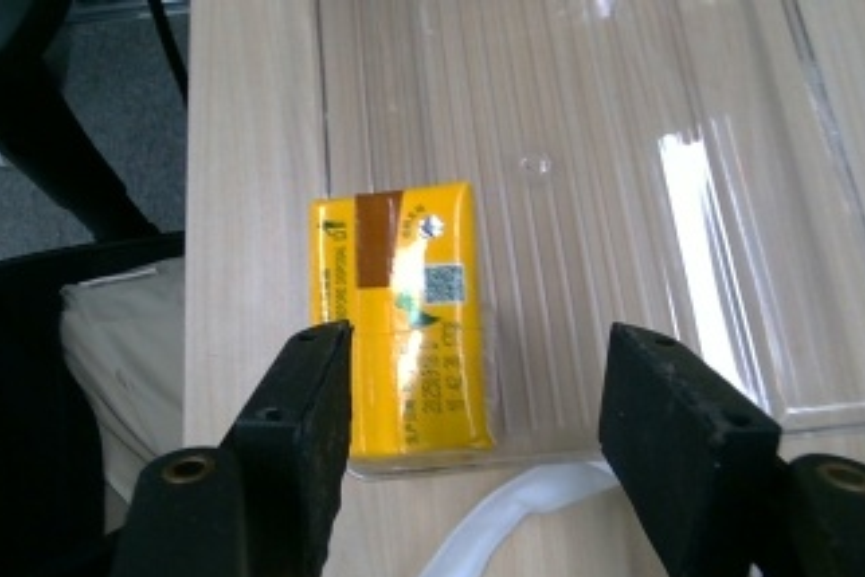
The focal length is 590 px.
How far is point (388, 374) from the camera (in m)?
0.131
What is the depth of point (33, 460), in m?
0.316
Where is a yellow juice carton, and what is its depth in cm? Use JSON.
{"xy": [390, 237], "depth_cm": 13.8}
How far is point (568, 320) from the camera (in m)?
0.244
